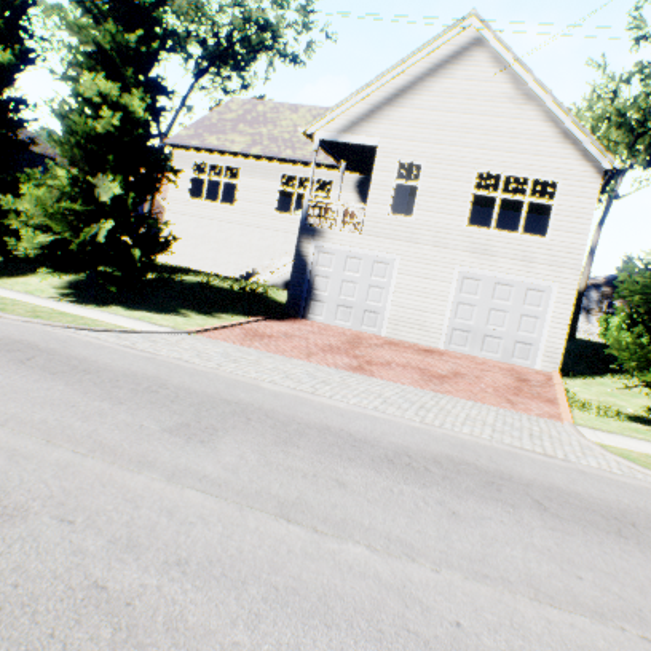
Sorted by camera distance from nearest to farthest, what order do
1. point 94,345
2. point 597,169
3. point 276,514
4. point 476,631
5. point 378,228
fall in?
point 476,631 < point 276,514 < point 94,345 < point 597,169 < point 378,228

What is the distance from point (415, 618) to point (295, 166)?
23.8m

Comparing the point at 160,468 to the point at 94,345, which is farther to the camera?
the point at 94,345

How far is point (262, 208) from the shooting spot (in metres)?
25.8

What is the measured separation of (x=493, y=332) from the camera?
17.1 meters

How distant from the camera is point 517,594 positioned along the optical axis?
389 centimetres

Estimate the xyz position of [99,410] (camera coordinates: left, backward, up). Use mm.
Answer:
(2811, -6788, -1084)

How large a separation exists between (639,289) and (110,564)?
11745 millimetres

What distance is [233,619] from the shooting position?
3.22 m

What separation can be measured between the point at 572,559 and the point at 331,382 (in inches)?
260

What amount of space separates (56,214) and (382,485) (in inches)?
535

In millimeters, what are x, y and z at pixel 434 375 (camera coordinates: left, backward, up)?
(-3032, -13695, -1375)

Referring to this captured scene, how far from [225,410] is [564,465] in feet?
17.2

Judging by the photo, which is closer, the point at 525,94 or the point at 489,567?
the point at 489,567

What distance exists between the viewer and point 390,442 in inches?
289

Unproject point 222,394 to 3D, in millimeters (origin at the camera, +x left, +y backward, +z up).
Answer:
(1628, -8516, -1133)

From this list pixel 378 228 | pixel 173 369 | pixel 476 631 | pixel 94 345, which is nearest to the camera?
pixel 476 631

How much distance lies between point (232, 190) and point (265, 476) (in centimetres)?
2930

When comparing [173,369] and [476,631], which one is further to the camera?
[173,369]

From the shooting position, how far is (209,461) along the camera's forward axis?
5.67 m

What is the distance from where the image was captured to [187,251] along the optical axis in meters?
27.4

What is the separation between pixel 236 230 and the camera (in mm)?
26352

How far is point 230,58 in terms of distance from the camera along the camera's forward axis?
1499 inches
